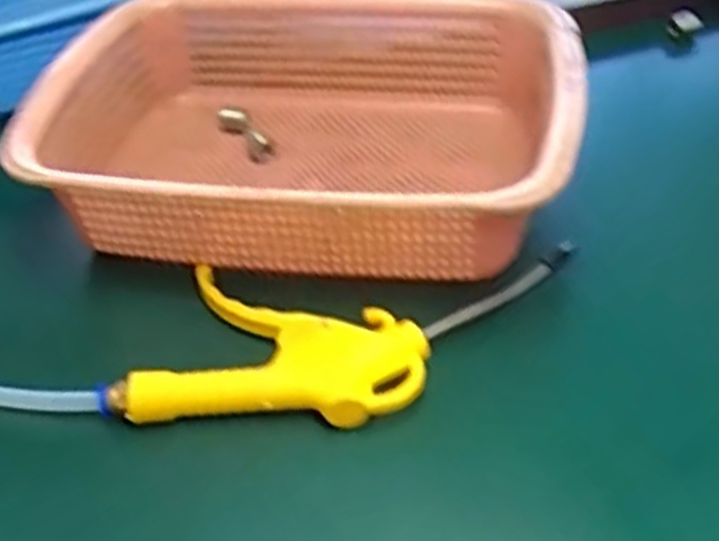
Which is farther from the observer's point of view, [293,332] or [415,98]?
[415,98]

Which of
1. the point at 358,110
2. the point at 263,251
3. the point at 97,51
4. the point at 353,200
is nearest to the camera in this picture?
the point at 353,200

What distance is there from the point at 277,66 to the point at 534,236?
0.235 metres

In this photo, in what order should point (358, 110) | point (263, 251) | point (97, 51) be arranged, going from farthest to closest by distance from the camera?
point (358, 110) > point (97, 51) > point (263, 251)

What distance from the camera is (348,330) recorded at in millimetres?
441

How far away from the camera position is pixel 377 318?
45.9cm

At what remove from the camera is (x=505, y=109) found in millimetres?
587

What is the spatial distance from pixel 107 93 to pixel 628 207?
12.44 inches

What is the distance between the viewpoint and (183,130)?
0.610 m

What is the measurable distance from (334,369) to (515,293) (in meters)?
0.105

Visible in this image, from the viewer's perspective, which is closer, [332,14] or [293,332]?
[293,332]

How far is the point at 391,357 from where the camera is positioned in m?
0.431

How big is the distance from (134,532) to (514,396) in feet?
0.602

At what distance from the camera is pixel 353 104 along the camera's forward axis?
24.46 inches

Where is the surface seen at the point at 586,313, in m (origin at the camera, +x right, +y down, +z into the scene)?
(0.112, 0.021, 0.465)

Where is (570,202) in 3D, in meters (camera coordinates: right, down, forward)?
(0.116, -0.038, 0.517)

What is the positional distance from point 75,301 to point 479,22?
29.8 cm

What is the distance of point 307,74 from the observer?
626 millimetres

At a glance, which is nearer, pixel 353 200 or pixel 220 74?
pixel 353 200

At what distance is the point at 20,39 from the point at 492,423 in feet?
1.372

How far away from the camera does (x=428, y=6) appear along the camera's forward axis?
58.8 centimetres

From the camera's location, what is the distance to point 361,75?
616mm

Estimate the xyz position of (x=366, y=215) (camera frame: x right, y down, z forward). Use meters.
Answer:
(0.003, -0.026, 0.439)
